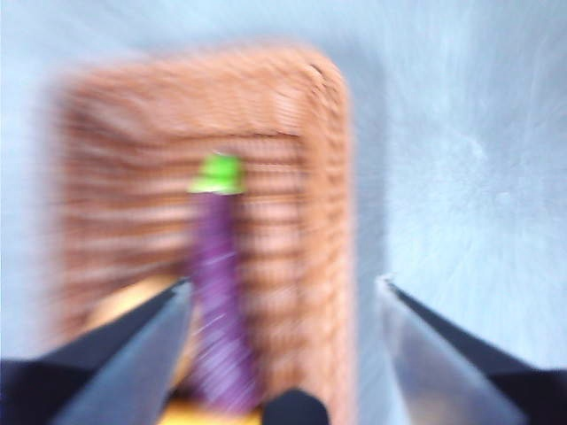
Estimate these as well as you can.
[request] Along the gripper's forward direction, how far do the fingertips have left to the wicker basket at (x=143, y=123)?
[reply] roughly 188 mm
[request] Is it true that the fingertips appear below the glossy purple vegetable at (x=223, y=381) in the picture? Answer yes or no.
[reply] no
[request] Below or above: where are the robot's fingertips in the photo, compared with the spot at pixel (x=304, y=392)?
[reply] above
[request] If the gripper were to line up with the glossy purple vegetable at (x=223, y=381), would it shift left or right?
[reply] left
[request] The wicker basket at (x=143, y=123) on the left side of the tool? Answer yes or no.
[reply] yes
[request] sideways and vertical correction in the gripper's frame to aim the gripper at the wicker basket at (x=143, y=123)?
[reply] left by 107 mm and up by 27 mm
